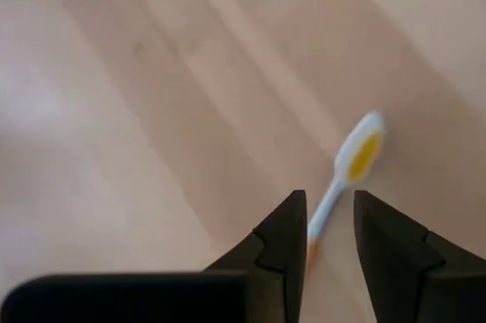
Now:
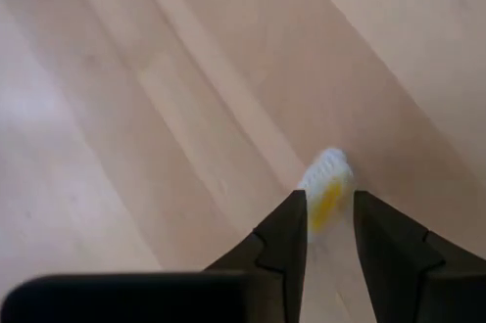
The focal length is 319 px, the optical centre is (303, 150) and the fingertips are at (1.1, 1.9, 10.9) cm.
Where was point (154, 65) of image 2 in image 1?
[201, 49]
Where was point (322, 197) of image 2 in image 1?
[361, 156]
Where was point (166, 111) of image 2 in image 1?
[213, 90]
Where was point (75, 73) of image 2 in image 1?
[125, 60]
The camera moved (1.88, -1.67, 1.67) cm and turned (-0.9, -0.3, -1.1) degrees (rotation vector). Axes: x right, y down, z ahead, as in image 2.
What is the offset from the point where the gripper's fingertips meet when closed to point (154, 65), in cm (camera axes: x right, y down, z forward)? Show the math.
In image 1: (201, 49)
Lens distortion: small
With the camera's turn undone = (201, 49) rotated by (0.9, 0.3, 1.1) degrees = (204, 42)
Disparity in x = 204 − 154 = 50 px
Pixels from centre = 204 − 303 = -99 px
Depth = (focal length × move right − pixels from centre × move ahead) ÷ disparity = (319 × 1.88 − (-99) × 1.67) ÷ 50 = (599.72 − (-165.33)) ÷ 50 = 765.05 ÷ 50 = 15.3 cm
Right of the camera = (x − centre x) × depth ÷ focal length = (154 − 303) × 15.3 ÷ 319 = -7.1 cm
Down from the camera = (y − centre y) × depth ÷ focal length = (65 − 150) × 15.3 ÷ 319 = -4.1 cm
Offset = (right, down, depth) − fingertips = (-7.1, -4.1, 15.3) − (1.1, 1.9, 10.9) = (-8.2, -6.0, 4.4) cm
Between the fingers? no
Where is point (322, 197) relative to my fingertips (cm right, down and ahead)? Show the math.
In image 1: (361, 156)
Lens distortion: small
With the camera's turn undone = (361, 156) rotated by (0.9, 0.3, 1.1) degrees = (363, 152)
Disparity in y = 152 − 197 = -45 px
Pixels from centre = 152 − 150 = 2 px
Depth = (focal length × move down − pixels from centre × move ahead) ÷ disparity = (319 × (-1.67) − 2 × 1.67) ÷ (-45) = (-532.73 − 3.34) ÷ (-45) = -536.07 ÷ (-45) = 11.9 cm
Right of the camera = (x − centre x) × depth ÷ focal length = (322 − 303) × 11.9 ÷ 319 = 0.7 cm
Down from the camera = (y − centre y) × depth ÷ focal length = (197 − 150) × 11.9 ÷ 319 = 1.8 cm
Offset = (right, down, depth) − fingertips = (0.7, 1.8, 11.9) − (1.1, 1.9, 10.9) = (-0.4, -0.1, 1.0) cm
Between the fingers? maybe
